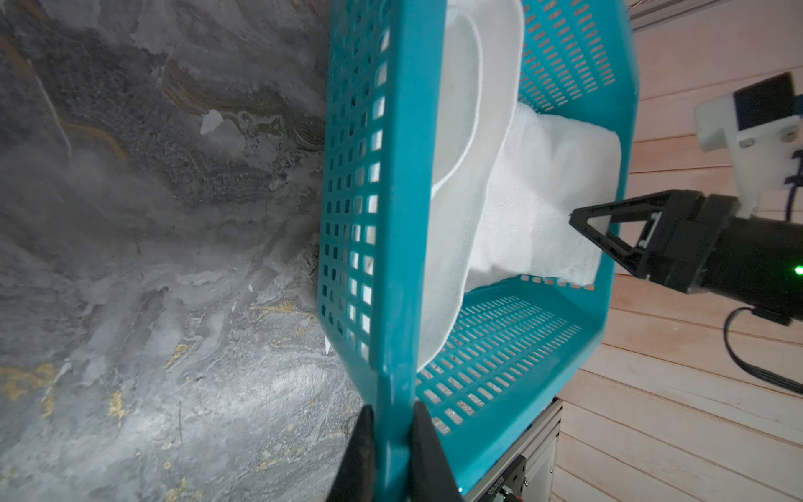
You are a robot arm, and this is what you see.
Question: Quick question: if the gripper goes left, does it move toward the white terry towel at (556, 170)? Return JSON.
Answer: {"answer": false}

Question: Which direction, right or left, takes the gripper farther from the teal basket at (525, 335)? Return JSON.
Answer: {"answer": "left"}

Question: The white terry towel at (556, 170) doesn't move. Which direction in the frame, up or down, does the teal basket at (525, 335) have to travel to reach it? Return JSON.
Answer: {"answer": "up"}

